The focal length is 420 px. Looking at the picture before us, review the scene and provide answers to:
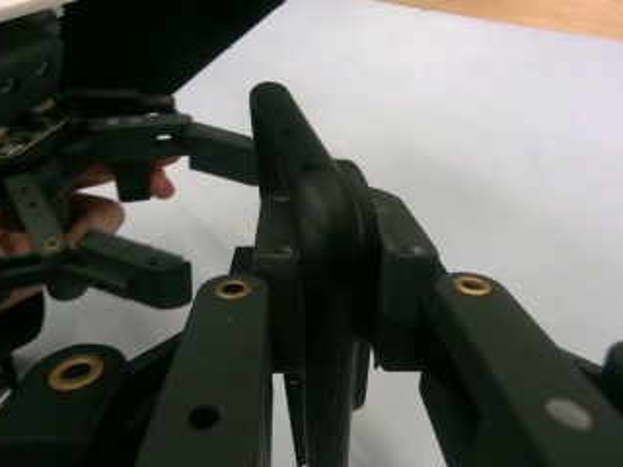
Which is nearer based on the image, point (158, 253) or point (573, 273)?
point (158, 253)

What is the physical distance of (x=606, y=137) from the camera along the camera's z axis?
272 mm

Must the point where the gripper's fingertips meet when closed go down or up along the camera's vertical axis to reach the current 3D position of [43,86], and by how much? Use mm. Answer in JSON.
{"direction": "up", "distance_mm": 73}

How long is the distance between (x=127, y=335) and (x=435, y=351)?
29.9 centimetres

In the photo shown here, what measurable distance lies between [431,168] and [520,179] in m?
0.059

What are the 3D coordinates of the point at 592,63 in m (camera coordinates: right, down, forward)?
(0.203, -0.123, 0.310)

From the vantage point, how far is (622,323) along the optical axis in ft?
0.689

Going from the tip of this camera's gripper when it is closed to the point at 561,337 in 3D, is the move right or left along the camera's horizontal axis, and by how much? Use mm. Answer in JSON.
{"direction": "right", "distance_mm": 121}

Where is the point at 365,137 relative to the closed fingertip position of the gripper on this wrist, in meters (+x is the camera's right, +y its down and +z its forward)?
(0.039, -0.086, 0.237)

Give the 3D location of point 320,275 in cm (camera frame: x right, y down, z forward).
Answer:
(0.2, 0.8, 7.8)

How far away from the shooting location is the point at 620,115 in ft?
0.910

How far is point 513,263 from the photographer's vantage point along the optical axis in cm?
24.6

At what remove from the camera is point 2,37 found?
16.5cm

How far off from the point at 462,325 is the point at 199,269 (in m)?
0.290

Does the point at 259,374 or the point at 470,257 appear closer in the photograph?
the point at 259,374

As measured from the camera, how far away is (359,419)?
0.744 feet

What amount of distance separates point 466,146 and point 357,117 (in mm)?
101

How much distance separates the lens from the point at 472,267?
0.832 feet

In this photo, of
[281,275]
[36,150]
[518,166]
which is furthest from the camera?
[518,166]

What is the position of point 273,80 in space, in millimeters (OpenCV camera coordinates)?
(-41, -163, 449)

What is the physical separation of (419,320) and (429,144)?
264 mm

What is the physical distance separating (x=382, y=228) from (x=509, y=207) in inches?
8.44

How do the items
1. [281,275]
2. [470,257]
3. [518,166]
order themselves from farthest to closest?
[518,166]
[470,257]
[281,275]

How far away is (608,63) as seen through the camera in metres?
0.305

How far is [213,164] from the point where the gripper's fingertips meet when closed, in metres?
0.127

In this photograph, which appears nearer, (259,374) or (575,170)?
(259,374)

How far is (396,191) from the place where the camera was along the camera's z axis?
0.306 metres
